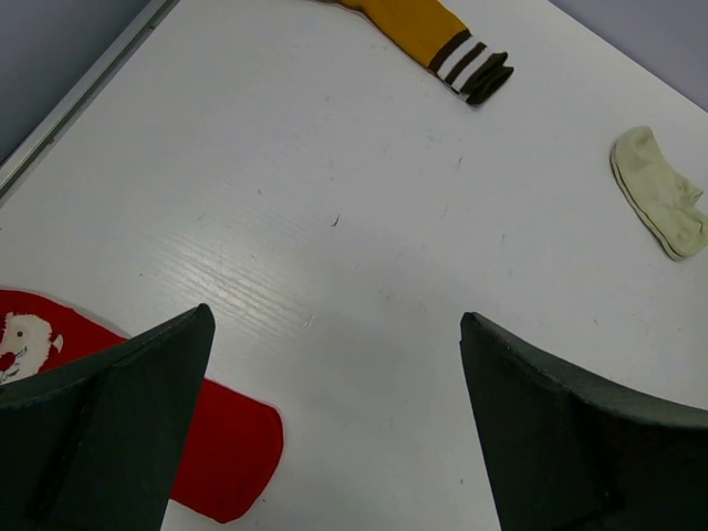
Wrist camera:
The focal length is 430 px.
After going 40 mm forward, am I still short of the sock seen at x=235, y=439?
Nope
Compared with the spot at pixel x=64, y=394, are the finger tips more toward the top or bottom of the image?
The finger tips are closer to the top edge than the spot at pixel x=64, y=394.
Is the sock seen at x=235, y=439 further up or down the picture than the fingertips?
In the picture, the sock seen at x=235, y=439 appears further down.
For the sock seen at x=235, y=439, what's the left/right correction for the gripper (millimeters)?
81 mm left to line up with the sock seen at x=235, y=439.
